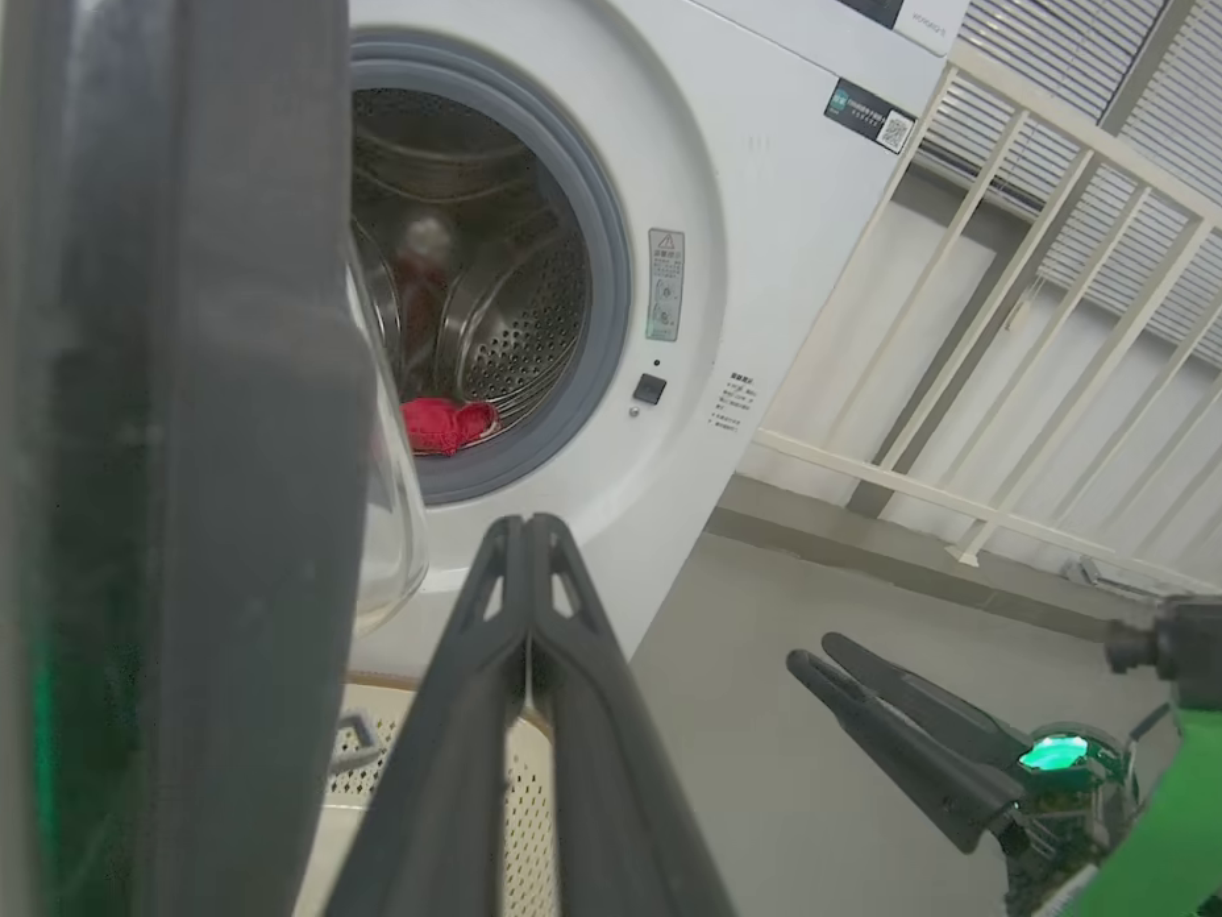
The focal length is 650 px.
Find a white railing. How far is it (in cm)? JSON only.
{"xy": [1113, 539], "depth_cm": 173.7}
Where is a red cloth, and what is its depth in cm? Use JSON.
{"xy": [447, 424], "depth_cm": 59.8}
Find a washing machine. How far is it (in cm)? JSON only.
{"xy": [634, 124], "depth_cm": 43.1}
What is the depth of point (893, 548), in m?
1.658
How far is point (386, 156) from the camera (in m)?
0.717
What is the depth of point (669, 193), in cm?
45.3
